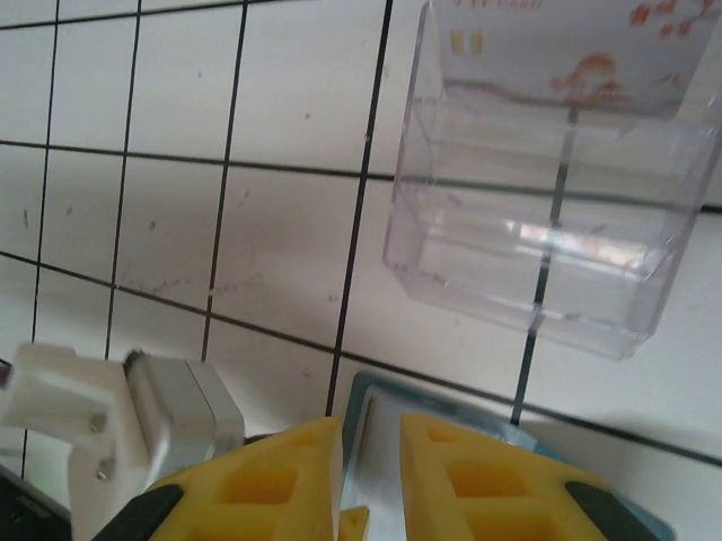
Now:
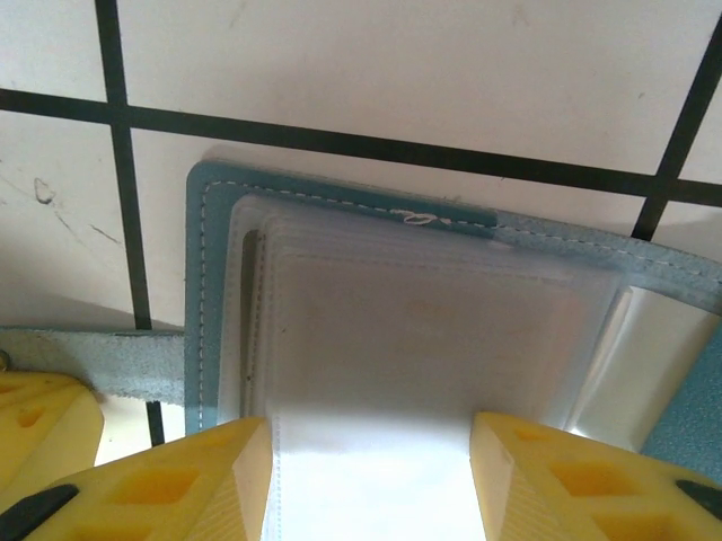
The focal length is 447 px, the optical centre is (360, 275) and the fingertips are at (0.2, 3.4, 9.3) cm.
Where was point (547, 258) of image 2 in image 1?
[474, 425]
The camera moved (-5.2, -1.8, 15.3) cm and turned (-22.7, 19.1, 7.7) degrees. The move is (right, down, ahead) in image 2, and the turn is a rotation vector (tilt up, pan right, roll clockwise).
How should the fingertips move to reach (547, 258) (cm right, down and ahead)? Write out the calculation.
Same point in image 1: (474, 425)
Lens distortion: small
Corrected for the turn = (474, 425) rotated by (22.7, -19.1, -7.7) degrees = (325, 234)
Disparity in x = 325 - 547 = -222 px
Pixels from centre = 325 - 360 = -35 px
Depth = (focal length · move right - pixels from centre · move ahead) / disparity = (447 · (-5.2) - (-35) · 15.3) / (-222) = (-2324.4 - (-535.5)) / (-222) = -1788.9 / (-222) = 8.1 cm
Right of the camera = (x - centre x) · depth / focal length = (547 - 360) · 8.1 / 447 = 3.4 cm
Down from the camera = (y - centre y) · depth / focal length = (258 - 275) · 8.1 / 447 = -0.3 cm
Offset = (right, down, depth) - fingertips = (3.4, -0.3, 8.1) - (0.2, 3.4, 9.3) = (3.2, -3.7, -1.2) cm
Would the fingertips close on that exact spot? no
